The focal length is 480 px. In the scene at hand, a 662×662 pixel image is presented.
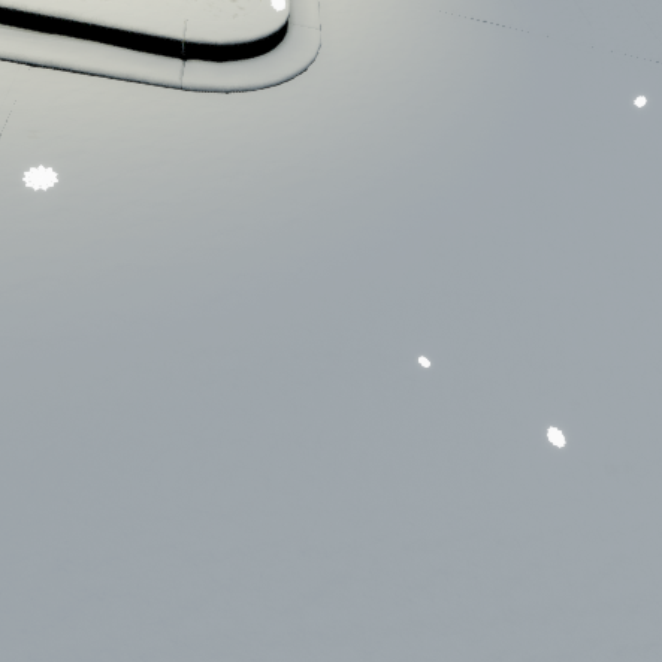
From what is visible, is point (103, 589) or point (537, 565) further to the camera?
point (537, 565)

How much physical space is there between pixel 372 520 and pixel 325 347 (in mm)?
1218

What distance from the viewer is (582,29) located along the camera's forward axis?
7474 mm

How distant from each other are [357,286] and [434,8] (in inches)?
205

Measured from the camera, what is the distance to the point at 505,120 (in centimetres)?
563

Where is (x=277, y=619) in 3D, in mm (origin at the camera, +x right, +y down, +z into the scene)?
(-289, 1553, 2614)

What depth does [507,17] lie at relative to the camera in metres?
7.06

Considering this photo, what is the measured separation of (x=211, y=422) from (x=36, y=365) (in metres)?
1.13

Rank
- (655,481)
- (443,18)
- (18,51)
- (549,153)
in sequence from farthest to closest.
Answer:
1. (443,18)
2. (549,153)
3. (18,51)
4. (655,481)

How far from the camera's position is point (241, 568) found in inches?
106

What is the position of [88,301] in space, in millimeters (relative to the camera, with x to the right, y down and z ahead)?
(-1646, -206, 3264)

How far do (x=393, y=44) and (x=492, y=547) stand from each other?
574cm

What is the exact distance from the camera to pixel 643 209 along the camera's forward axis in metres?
5.36

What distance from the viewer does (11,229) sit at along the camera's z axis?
3402mm

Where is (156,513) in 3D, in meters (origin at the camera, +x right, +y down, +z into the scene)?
(-0.99, 1.03, 2.73)

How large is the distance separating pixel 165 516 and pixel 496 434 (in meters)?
2.30

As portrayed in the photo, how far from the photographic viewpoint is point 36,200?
3.57m

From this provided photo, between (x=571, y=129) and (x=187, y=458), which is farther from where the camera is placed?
(x=571, y=129)

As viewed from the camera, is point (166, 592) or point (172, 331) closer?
point (166, 592)

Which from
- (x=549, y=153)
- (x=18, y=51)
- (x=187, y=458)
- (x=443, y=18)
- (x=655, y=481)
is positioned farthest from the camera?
(x=443, y=18)

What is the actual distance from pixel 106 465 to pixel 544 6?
9030mm

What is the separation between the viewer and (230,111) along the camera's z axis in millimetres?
4574

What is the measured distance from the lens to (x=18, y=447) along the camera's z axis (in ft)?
9.00
